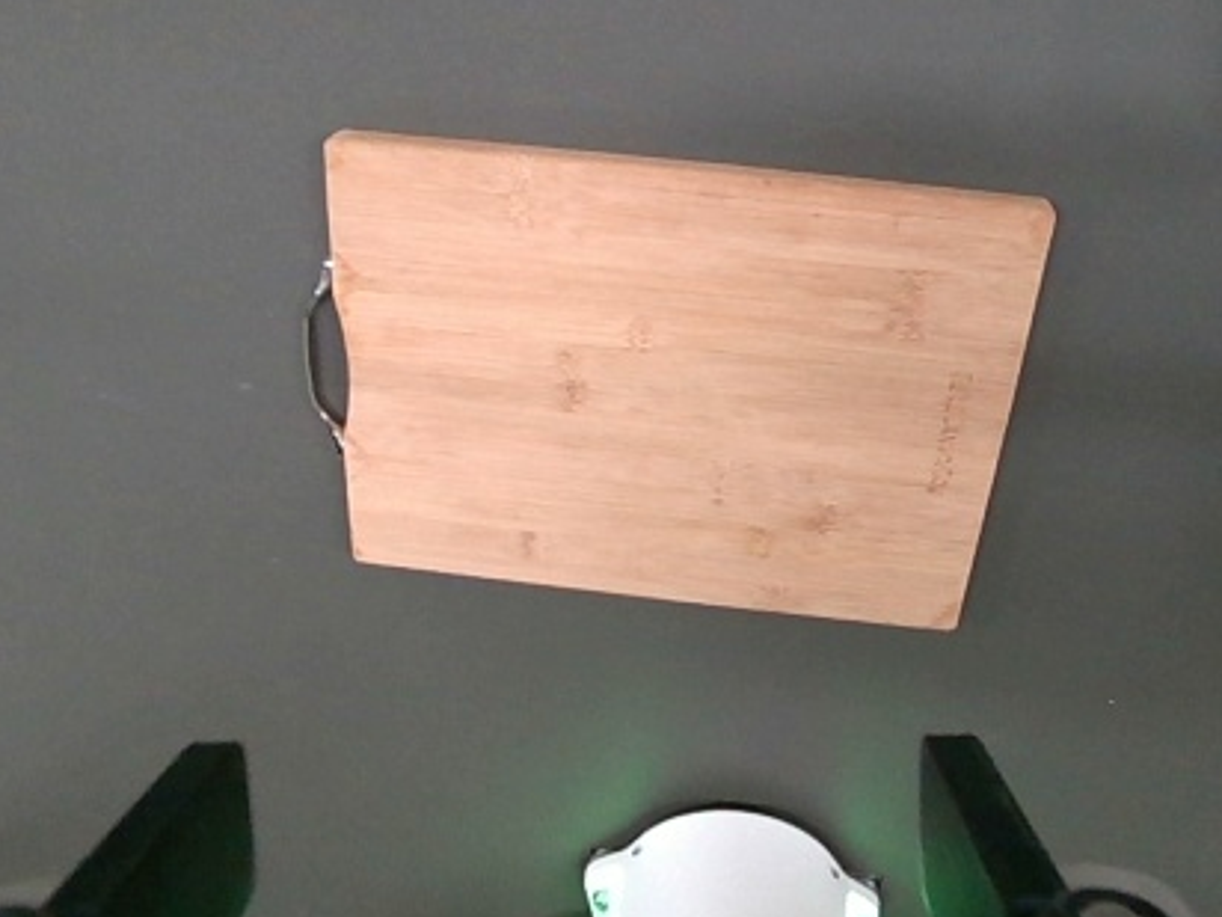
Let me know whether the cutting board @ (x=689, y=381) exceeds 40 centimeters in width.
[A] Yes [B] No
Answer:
B
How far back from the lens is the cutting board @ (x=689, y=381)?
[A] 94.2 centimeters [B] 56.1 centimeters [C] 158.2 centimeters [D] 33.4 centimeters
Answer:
B
